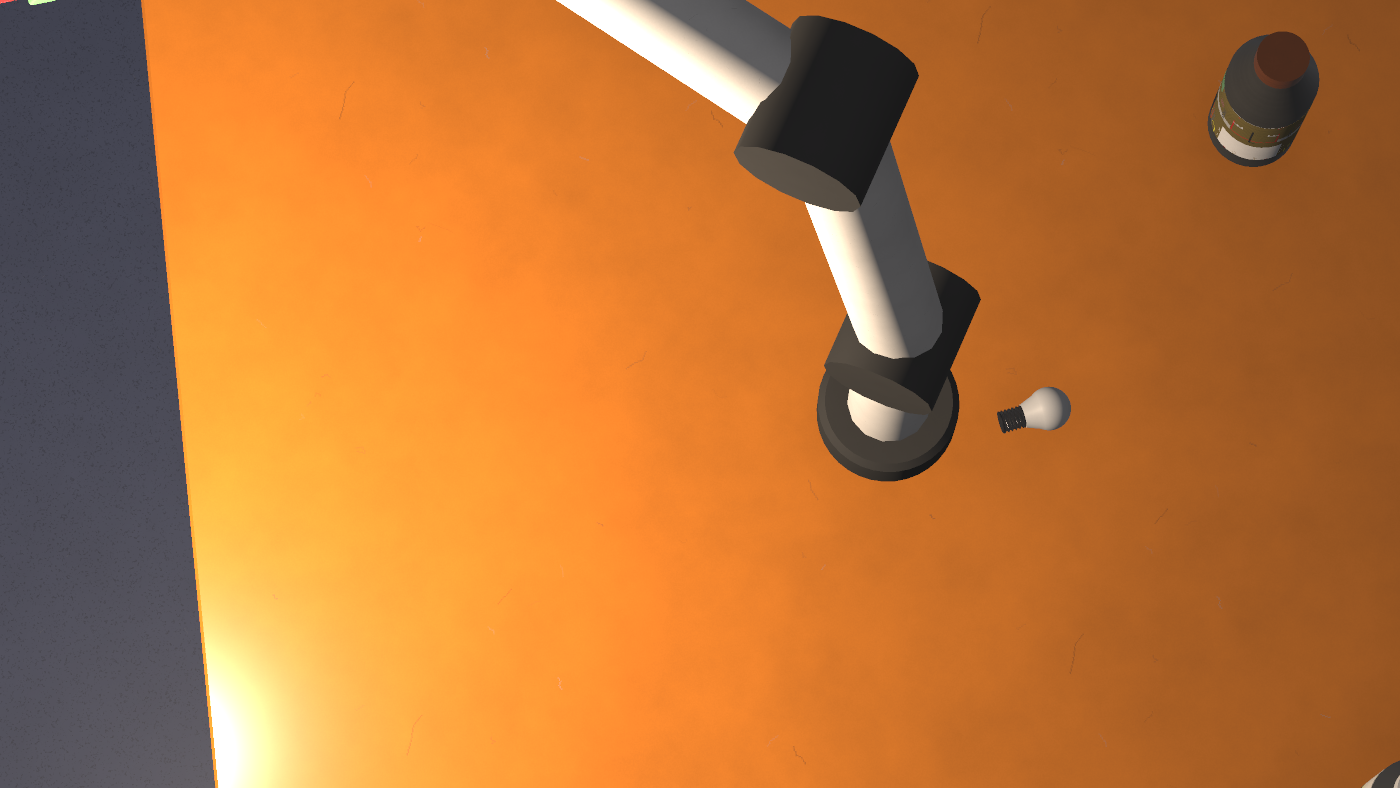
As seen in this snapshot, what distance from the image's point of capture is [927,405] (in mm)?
2020

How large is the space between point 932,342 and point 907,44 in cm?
33.3

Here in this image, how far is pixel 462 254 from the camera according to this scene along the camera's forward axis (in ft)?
7.401

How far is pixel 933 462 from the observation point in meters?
2.215

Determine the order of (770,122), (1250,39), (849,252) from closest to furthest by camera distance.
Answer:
(770,122)
(849,252)
(1250,39)

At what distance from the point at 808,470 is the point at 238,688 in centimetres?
35.5

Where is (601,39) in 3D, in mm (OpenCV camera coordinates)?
(-59, -214, 2286)

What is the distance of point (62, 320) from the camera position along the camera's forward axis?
122.28 inches

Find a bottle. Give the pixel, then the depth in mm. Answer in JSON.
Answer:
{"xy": [1263, 99], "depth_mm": 2167}

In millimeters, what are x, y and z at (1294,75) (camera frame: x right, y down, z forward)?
(336, -180, 2143)

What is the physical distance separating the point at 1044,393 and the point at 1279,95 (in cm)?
21.9

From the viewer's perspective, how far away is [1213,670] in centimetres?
219.7

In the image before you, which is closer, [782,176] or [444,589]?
[782,176]

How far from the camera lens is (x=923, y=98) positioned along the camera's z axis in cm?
227.7

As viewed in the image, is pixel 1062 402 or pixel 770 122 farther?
pixel 1062 402

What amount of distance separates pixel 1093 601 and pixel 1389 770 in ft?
0.678

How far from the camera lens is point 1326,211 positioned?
2260mm

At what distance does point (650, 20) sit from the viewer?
5.684ft
